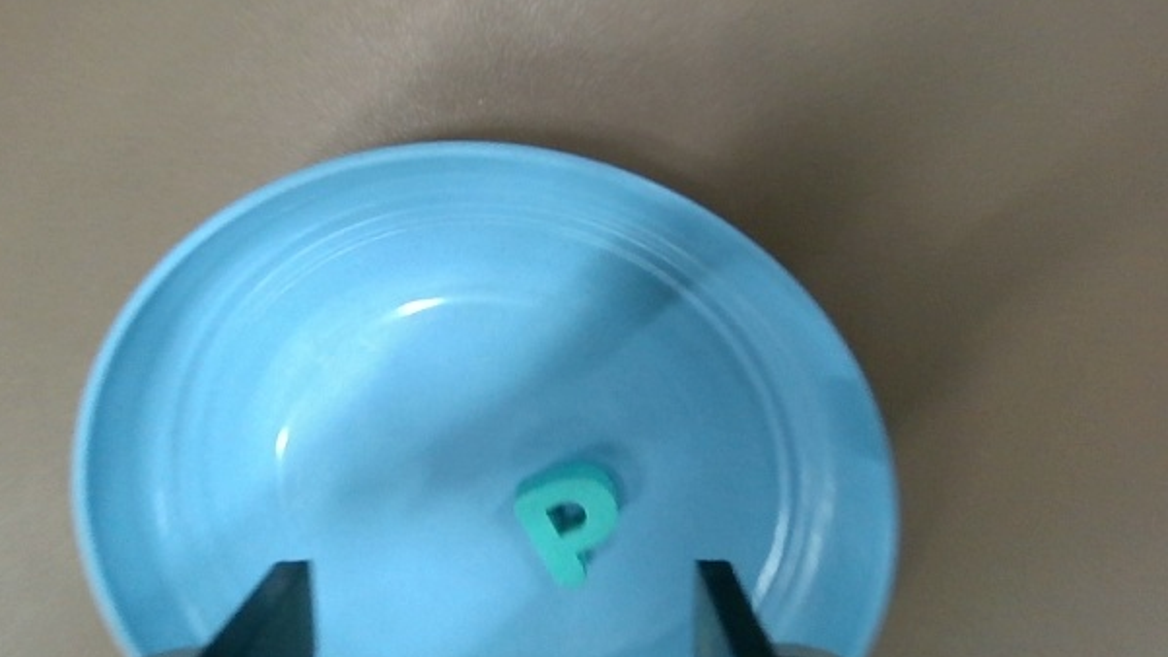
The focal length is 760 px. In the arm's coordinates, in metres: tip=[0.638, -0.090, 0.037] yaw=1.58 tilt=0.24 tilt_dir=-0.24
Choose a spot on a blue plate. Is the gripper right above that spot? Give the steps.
Blue plate: at (414, 327)
Going straight down, the gripper lands at: (519, 503)
Gap right in the image ≈ -0.025 m
Gap up in the image ≈ 0.047 m
Image right, in the arm's axes = (cos(yaw), sin(yaw)) = (cos(1.58), sin(1.58)) = (-0.009, 1.000)
Image up, in the arm's axes = (-sin(yaw), cos(yaw)) = (-1.000, -0.009)
Move = gap right × image right + gap up × image up = -0.025 × (-0.009, 1.000) + 0.047 × (-1.000, -0.009) = (-0.047, -0.025) m
New position = tip + move = (0.638, -0.090) + (-0.047, -0.025) = (0.591, -0.115) m
Length of the move = √((-0.047)² + (-0.025)²) = 0.053 m
Lined up (within 0.02 m)? 0.053 ≥ 0.02, so no
